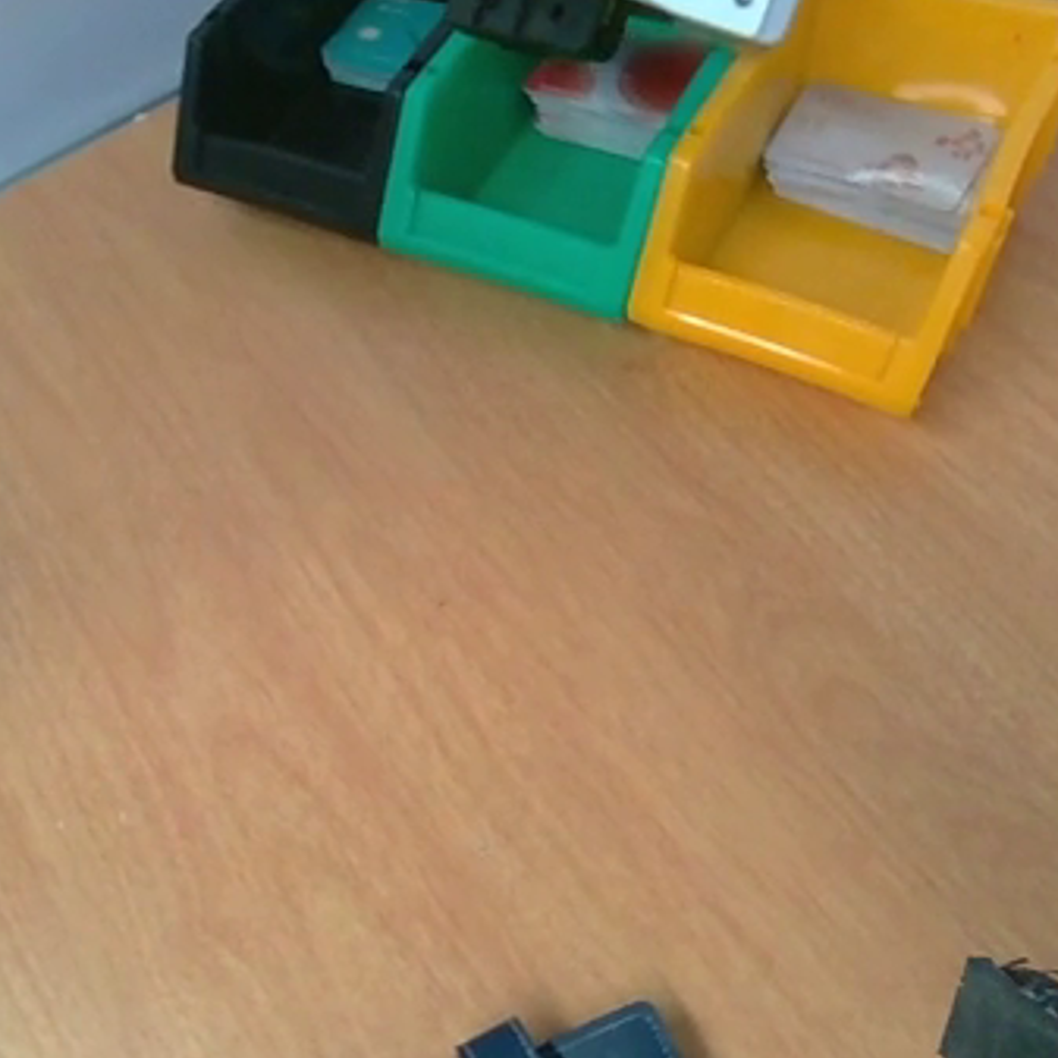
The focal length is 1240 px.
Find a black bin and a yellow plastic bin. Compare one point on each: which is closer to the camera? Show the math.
Black bin: pixel (324, 133), depth ≈ 64.0 cm
Yellow plastic bin: pixel (736, 243), depth ≈ 55.1 cm
Depths: 55.1 < 64.0
Closer to the camera: yellow plastic bin
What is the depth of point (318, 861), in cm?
44.4
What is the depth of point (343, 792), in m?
0.456
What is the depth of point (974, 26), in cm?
50.6
